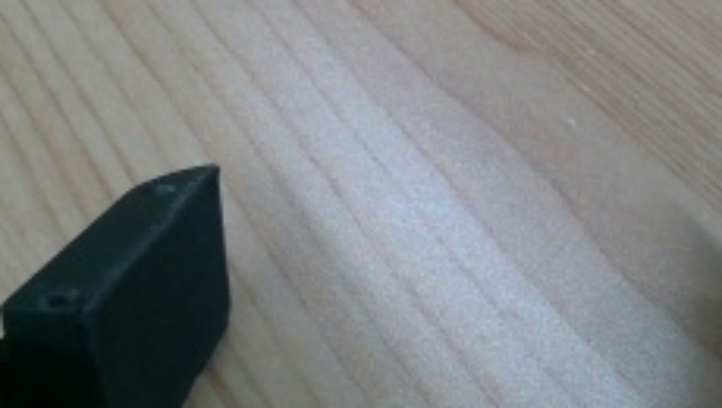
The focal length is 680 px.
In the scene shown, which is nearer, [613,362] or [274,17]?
[613,362]

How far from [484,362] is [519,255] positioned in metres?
0.02

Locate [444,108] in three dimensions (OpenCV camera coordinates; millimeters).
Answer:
(15, -17, 118)

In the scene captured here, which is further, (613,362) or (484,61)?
(484,61)

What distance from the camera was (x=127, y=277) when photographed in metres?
0.07

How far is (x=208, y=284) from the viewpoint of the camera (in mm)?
86

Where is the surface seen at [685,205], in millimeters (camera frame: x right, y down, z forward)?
(52, 0, 106)

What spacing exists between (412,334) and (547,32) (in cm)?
6.2

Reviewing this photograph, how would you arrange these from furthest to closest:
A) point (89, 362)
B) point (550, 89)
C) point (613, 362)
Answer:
point (550, 89), point (613, 362), point (89, 362)

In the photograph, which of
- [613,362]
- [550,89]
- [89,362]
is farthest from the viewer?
[550,89]

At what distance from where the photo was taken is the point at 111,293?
0.214 feet

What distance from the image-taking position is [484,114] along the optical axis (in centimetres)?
11.6

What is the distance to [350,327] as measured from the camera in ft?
0.34

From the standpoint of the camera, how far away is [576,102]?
0.380 ft

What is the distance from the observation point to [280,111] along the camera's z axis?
120 millimetres

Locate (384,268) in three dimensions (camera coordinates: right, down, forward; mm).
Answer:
(4, 10, 106)

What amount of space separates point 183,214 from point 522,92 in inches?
2.57

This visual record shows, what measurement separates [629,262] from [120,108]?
0.09 m

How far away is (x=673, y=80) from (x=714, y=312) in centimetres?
4.3

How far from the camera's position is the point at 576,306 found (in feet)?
0.33

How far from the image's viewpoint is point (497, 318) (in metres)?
0.10

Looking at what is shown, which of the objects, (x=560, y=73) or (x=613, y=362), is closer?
(x=613, y=362)

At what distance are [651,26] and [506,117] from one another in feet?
0.12
